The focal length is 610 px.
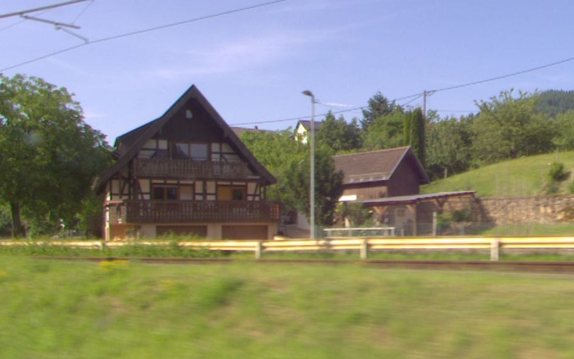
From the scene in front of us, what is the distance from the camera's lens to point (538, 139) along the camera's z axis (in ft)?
175

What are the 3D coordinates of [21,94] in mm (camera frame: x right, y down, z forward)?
(-17763, -5462, 47655)

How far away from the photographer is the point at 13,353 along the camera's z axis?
23.3 ft

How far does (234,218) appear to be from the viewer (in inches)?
1473

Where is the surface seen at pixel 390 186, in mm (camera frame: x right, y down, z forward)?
(6271, 364, 36798)

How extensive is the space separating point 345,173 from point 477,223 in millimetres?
8454

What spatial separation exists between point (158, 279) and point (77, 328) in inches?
65.9

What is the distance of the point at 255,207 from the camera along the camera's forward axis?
37827mm

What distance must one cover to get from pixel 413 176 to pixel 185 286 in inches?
1215

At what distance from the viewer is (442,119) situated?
6758cm

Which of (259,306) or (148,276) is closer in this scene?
(259,306)

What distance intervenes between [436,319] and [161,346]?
292 cm

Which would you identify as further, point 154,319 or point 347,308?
point 154,319

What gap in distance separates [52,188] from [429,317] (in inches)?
1891

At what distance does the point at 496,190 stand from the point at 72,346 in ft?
112

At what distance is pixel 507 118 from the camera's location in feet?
181

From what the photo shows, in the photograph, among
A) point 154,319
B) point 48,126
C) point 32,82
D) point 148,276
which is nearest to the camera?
point 154,319

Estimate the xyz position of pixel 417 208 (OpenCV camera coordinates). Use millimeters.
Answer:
(6735, 1438, 31197)

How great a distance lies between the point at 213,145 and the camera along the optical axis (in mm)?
41463

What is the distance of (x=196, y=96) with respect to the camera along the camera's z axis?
40553mm

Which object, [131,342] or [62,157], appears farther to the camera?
[62,157]

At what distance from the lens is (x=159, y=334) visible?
24.2 ft

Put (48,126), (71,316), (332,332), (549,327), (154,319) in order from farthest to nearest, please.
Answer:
(48,126) > (71,316) > (154,319) > (332,332) > (549,327)
